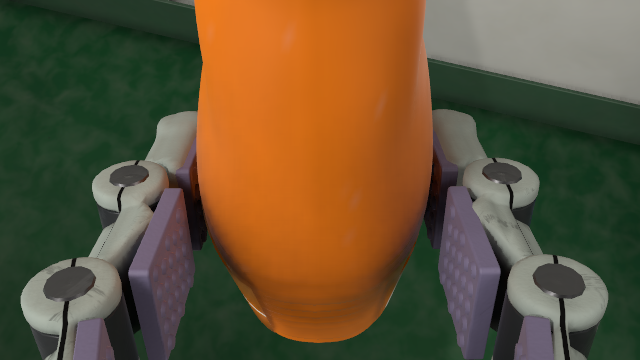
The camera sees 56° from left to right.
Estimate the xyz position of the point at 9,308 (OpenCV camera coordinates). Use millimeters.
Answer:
(-546, 226, 1053)

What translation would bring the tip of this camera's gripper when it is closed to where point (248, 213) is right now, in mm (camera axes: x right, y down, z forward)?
(-12, 4, -35)

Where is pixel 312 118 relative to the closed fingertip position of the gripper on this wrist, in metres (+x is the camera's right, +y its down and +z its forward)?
(0.000, -0.011, -0.051)

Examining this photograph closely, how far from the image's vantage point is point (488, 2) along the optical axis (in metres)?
0.93

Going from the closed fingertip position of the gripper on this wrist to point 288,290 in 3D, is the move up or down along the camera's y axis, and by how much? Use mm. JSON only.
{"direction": "down", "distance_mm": 21}

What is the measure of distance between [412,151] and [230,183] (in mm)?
33

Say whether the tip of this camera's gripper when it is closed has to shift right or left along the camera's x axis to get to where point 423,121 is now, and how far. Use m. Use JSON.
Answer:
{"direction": "right", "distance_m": 0.020}

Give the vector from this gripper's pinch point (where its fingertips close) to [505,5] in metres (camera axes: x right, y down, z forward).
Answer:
(0.288, -0.271, 0.787)

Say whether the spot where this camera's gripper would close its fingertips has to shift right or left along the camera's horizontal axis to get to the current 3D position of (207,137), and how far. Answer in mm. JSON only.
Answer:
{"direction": "left", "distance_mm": 20}

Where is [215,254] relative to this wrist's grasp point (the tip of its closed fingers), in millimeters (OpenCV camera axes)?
(-189, 134, 946)

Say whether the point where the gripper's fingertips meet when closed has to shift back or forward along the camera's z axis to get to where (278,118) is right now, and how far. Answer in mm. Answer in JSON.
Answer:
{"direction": "back", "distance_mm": 51}

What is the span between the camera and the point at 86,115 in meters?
1.20

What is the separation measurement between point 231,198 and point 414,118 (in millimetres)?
35

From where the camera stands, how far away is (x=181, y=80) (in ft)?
4.03

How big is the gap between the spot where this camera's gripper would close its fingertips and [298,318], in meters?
0.03

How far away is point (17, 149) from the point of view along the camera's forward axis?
1.17 meters

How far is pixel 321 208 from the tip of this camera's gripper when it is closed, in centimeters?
3.9

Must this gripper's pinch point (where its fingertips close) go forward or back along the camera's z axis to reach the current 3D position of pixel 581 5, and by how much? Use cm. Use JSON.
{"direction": "forward", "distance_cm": 74.5}

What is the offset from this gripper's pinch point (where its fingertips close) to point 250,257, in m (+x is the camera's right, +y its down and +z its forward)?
(-0.012, 0.013, -0.028)

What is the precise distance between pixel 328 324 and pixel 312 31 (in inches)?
3.73
